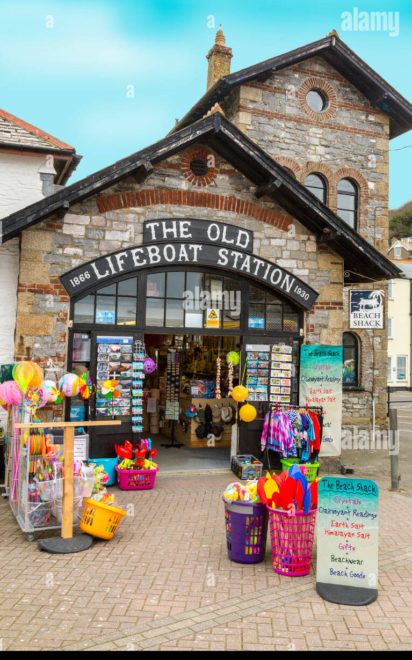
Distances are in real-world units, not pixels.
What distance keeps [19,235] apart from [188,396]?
5524 millimetres

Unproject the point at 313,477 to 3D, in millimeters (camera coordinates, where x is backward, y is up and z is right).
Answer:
(-8726, -2363, 1722)

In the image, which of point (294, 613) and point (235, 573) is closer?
point (294, 613)

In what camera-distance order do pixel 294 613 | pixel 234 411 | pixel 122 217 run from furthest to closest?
pixel 234 411 → pixel 122 217 → pixel 294 613

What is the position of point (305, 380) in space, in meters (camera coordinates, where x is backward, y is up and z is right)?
(-9.55, -0.89, 1.76)

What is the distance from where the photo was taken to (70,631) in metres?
4.15

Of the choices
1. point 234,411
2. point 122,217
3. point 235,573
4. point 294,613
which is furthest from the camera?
point 234,411

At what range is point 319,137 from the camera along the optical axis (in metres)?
13.9

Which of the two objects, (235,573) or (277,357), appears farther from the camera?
(277,357)

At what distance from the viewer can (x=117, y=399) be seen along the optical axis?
8585mm

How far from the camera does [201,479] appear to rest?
9066 millimetres

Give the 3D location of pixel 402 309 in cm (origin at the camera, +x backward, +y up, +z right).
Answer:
(-3237, 123, 1174)

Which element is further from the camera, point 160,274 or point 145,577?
point 160,274

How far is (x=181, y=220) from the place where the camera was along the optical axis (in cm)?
881

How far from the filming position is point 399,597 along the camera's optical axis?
4979mm

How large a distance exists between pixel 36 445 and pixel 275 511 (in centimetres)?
288

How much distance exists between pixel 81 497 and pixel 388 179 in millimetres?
11944

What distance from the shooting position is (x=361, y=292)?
10.6 m

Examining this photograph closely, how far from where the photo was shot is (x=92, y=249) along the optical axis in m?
8.35

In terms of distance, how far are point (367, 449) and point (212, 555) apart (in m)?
7.85

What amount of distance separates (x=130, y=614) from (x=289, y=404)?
5606 mm

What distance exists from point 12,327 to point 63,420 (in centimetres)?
187

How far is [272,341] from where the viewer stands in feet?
31.6
